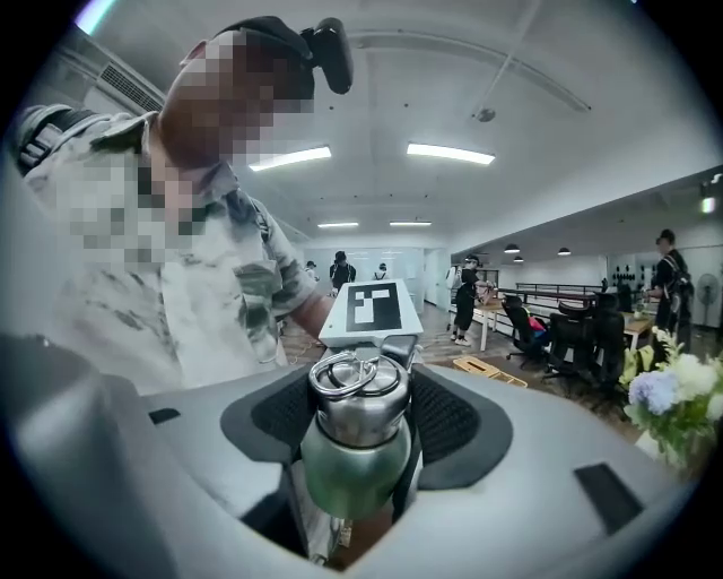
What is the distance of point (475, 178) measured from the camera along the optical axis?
131.20 inches

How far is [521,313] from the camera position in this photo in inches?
66.50

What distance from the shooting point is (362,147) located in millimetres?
2783

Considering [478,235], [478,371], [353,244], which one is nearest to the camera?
[478,371]

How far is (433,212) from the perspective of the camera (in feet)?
18.139

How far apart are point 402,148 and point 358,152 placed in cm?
86.7

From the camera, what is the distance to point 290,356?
263.6 centimetres

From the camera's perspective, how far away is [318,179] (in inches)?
150.40

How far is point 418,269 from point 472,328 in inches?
109.54

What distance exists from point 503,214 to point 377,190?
325.0 cm

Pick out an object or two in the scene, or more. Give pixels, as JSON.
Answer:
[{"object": "lid", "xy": [360, 396]}]

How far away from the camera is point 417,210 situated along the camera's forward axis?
5591 mm

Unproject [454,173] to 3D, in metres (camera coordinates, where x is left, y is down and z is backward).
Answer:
(-2.090, -2.557, -3.314)

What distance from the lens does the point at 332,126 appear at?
7.192ft

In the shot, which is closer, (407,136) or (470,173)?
(407,136)

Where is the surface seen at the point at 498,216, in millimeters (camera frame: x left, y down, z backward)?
(-3066, -1534, -3186)

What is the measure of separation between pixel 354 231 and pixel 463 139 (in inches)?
173.50

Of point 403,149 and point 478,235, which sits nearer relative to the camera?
point 403,149
